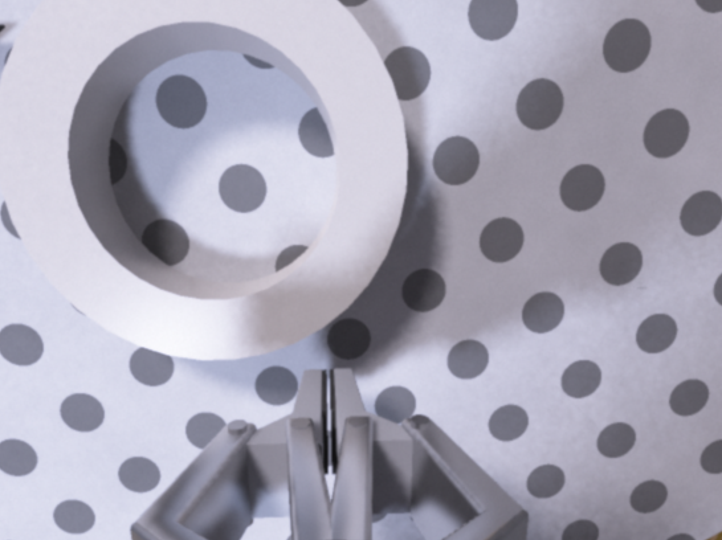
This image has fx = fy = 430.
[INFO] the surface at (493, 425) distance to camera: 6.8 in
[INFO] measured depth of the surface at (674, 1): 5.9 in
[INFO] dist the surface at (81, 332) to the surface at (549, 354): 6.9 in
[INFO] foreground pick, the surface at (586, 515) vs the surface at (81, 332): the surface at (81, 332)
[INFO] closest between the surface at (212, 289) and the surface at (549, 354): the surface at (212, 289)
